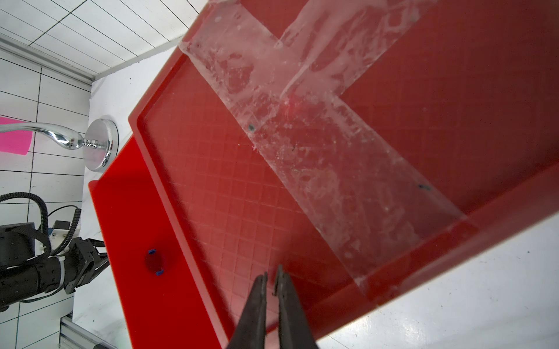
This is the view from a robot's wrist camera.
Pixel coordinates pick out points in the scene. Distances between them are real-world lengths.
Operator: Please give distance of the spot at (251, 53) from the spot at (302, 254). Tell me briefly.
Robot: Around 11.4 cm, point to point.
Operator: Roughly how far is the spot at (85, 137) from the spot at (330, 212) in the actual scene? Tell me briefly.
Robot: My estimate is 78.3 cm.
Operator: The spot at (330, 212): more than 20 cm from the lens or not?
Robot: nope
